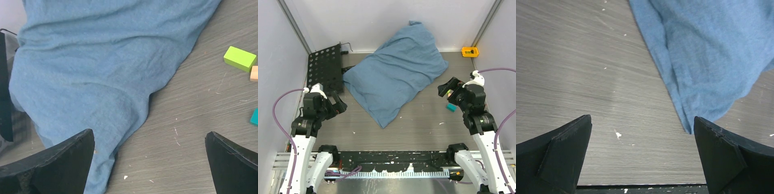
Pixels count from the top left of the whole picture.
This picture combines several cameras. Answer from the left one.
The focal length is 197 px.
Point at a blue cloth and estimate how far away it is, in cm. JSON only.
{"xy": [99, 59], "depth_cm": 39.9}
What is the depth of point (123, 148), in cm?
44.8
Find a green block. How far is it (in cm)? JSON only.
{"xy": [240, 58], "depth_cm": 34.5}
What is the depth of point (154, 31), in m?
0.367
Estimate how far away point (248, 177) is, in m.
0.084
